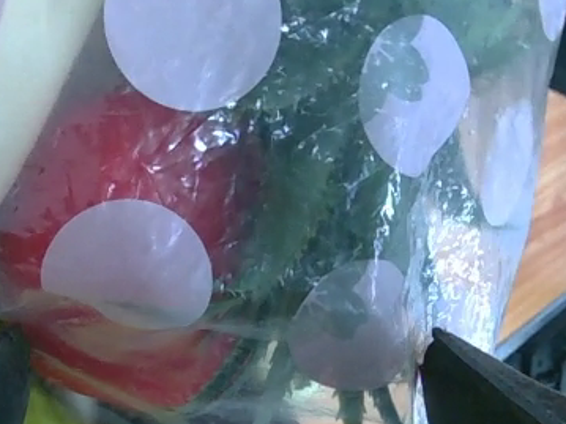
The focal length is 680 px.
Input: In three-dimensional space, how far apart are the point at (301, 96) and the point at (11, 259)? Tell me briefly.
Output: Approximately 5.7 cm.
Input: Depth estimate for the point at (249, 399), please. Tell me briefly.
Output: 12.2 cm or so.
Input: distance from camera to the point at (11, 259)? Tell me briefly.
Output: 11.6 cm.
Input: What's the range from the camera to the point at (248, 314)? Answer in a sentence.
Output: The depth is 11.8 cm.
